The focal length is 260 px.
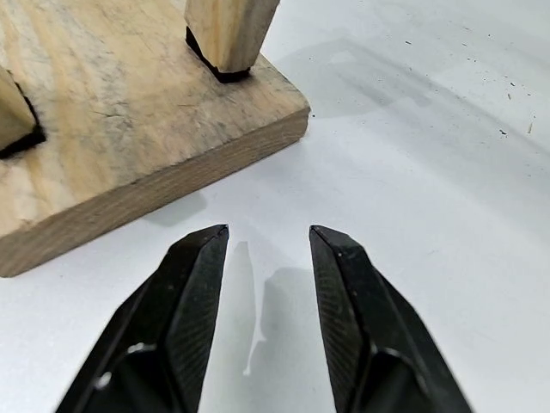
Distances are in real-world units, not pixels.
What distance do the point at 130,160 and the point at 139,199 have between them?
0.017 metres

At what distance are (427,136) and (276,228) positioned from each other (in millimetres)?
133

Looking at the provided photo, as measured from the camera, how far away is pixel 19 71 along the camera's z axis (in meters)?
0.124

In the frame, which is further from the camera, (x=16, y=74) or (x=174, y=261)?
(x=16, y=74)

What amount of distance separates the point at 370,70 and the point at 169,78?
151 millimetres

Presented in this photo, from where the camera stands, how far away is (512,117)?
0.673 feet

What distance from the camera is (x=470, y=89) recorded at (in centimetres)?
21.4

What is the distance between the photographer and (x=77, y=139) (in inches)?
4.35

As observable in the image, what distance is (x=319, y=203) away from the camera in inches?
5.46

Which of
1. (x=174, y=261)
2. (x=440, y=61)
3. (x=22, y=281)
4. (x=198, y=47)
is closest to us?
(x=174, y=261)

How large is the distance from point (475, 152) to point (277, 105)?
14.4 cm

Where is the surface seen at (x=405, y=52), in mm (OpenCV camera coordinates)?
(110, -143, 223)

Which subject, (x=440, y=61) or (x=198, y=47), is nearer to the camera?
(x=198, y=47)

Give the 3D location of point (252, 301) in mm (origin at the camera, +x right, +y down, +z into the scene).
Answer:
(-10, 34, 110)

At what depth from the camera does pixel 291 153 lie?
0.150 metres

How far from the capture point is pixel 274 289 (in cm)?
11.4

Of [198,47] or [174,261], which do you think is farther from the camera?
[198,47]

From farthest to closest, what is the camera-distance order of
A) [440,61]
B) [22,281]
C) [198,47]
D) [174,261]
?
[440,61], [198,47], [22,281], [174,261]

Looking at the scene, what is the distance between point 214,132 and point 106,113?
0.160 ft

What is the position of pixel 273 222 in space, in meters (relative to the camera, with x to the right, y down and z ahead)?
(-0.001, 0.001, 0.128)

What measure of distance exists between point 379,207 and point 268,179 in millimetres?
64

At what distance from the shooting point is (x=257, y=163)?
143 millimetres

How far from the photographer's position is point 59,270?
0.344 ft
